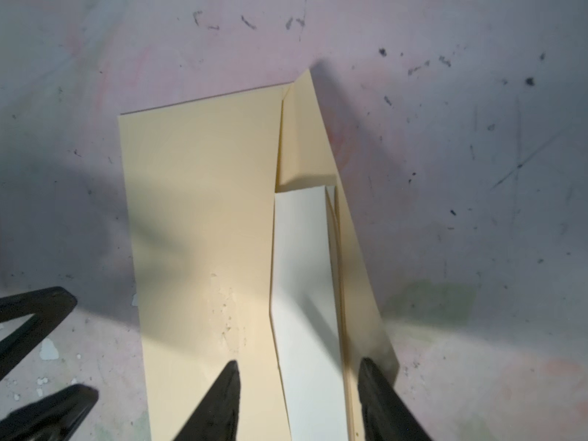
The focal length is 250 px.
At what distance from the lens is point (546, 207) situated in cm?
10.3

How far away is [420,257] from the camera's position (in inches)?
4.58

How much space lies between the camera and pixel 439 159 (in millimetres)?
112

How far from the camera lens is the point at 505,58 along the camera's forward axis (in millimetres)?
104

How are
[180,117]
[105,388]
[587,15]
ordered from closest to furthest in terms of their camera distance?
[587,15], [180,117], [105,388]

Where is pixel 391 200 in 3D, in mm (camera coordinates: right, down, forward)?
(47, -9, 118)

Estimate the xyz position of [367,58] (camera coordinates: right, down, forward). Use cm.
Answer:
(3.4, -7.0, 11.8)

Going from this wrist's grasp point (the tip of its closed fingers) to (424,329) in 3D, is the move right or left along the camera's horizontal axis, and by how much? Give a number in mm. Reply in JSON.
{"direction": "right", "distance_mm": 63}

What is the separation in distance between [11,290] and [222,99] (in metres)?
0.222

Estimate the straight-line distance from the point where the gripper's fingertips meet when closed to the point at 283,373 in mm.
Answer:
47

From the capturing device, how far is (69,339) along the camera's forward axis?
18.1 cm

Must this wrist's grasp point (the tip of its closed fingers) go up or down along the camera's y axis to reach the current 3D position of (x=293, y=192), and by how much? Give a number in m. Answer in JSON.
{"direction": "up", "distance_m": 0.066}

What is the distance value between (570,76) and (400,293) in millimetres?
105

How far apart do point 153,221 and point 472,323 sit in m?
0.180

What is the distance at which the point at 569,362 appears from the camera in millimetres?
103

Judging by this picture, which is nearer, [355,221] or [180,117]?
[355,221]

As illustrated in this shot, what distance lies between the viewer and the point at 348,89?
0.396 ft

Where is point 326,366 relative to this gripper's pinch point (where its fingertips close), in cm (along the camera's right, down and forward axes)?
(1.6, 1.0, 2.1)

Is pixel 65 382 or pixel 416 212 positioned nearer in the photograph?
pixel 416 212

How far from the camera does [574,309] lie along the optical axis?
102 mm

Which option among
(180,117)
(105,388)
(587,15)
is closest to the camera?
(587,15)

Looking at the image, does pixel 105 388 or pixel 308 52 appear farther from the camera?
pixel 105 388

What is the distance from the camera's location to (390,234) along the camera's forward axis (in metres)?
0.119

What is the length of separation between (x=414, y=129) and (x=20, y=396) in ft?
1.120

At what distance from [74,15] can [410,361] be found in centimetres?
27.0

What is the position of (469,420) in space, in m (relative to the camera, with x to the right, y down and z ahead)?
(0.084, 0.090, 0.114)

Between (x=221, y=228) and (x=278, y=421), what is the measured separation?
0.109m
